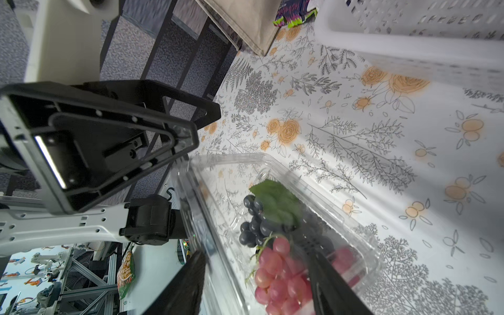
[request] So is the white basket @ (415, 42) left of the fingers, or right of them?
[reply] right
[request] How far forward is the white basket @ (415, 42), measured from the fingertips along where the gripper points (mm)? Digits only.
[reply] 82
